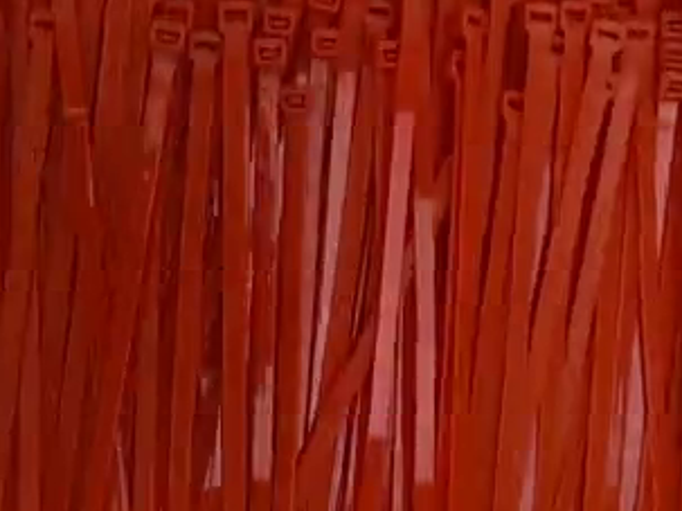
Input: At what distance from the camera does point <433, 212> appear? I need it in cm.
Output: roughly 24.8 centimetres
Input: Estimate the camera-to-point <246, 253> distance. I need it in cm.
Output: roughly 23.8 centimetres
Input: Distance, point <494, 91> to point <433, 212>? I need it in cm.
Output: roughly 3.9 centimetres
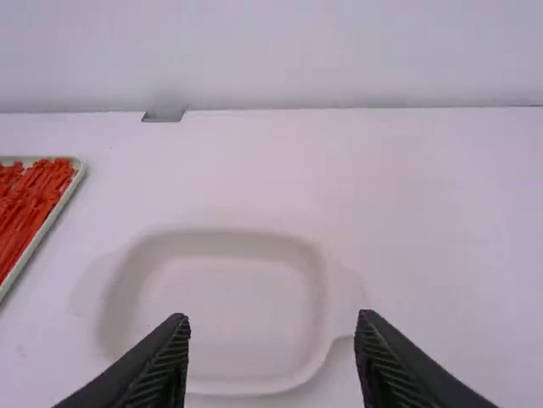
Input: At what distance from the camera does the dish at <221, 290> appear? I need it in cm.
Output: roughly 31.0 centimetres
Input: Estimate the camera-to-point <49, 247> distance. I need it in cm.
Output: roughly 36.1 centimetres
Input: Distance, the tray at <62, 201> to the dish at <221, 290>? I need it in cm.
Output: roughly 23.4 centimetres
